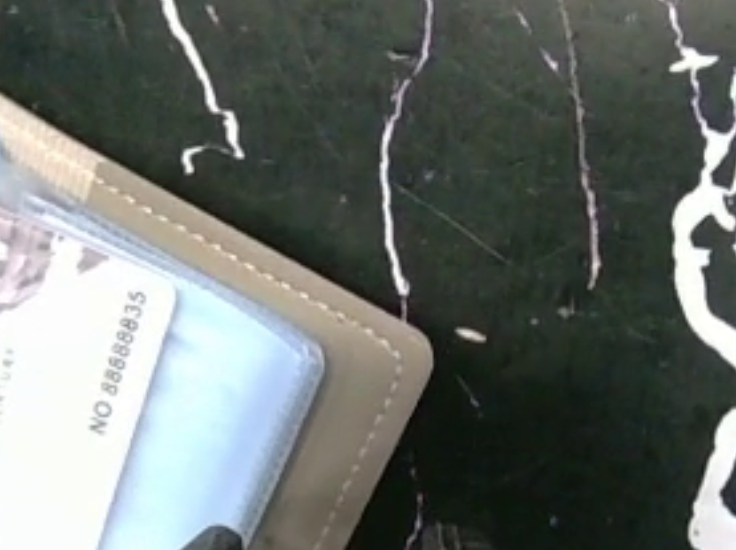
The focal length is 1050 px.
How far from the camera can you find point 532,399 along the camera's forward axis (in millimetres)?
152

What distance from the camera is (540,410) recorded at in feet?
0.498

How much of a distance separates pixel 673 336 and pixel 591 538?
0.034 m

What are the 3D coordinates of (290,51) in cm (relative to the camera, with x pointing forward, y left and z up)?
(15.2, 1.1, 3.1)

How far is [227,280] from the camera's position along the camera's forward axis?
0.157 metres

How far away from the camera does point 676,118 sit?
13.8 cm

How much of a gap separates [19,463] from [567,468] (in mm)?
85

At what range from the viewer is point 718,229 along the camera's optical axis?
139 millimetres

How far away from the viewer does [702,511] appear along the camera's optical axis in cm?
14.7

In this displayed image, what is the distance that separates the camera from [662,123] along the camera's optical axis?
139 millimetres

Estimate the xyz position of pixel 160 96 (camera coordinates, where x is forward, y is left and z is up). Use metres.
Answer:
(0.160, 0.031, 0.026)

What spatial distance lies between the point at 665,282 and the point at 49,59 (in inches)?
3.83

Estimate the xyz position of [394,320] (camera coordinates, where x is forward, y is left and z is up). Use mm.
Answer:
(154, -4, -7)

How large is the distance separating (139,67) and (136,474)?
0.061 metres

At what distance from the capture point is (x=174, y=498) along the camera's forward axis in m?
0.159

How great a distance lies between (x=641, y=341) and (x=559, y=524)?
3.1 centimetres

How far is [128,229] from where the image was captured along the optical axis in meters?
0.160
